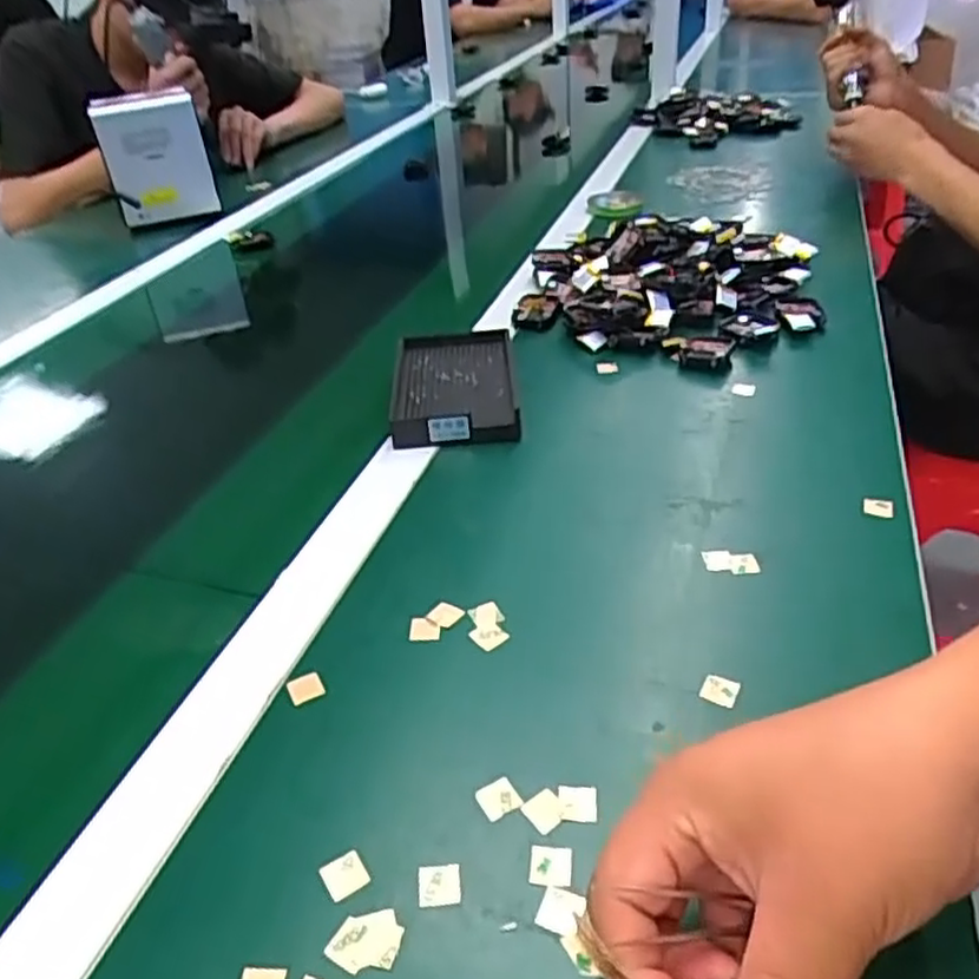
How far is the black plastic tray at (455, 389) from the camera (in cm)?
61.0
